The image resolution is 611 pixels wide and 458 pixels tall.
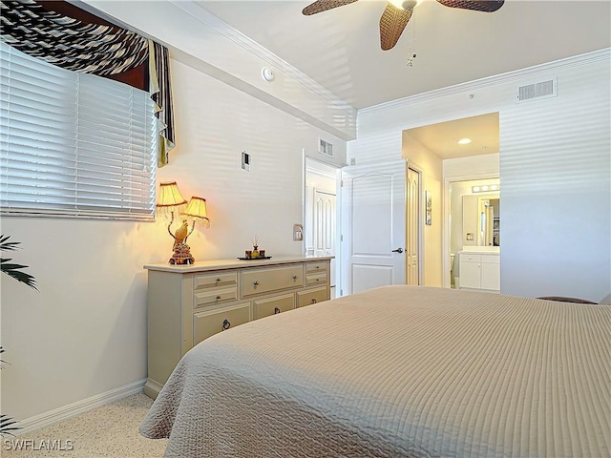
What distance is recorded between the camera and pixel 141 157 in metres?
2.51

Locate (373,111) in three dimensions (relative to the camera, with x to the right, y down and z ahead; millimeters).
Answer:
(928, -1603, 4711)

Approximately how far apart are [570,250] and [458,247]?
3183mm

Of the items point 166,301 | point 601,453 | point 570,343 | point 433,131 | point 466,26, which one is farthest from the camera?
point 433,131

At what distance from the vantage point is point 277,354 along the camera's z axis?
1.00 meters

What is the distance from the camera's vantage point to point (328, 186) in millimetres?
7180

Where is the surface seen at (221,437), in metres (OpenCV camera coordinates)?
(-0.23, 0.57, 0.95)

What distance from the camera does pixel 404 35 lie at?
119 inches

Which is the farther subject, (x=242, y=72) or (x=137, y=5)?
(x=242, y=72)

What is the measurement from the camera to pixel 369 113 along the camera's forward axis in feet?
15.6

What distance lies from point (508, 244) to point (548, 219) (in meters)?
0.44

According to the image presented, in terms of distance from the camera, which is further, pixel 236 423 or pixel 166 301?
pixel 166 301

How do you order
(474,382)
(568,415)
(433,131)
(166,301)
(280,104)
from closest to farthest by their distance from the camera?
(568,415)
(474,382)
(166,301)
(280,104)
(433,131)

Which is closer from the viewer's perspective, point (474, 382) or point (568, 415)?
point (568, 415)

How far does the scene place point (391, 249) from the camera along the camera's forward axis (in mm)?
4586

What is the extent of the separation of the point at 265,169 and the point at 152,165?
4.14ft

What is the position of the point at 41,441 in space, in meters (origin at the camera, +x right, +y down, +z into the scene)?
(-1.40, 1.12, 1.83)

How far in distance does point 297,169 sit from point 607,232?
3125mm

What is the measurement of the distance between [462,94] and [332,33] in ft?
6.37

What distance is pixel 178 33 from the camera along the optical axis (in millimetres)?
2572

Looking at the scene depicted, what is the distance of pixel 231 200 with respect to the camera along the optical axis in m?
3.19

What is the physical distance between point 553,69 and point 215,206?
3673 mm

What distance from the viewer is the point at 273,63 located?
3.40 m
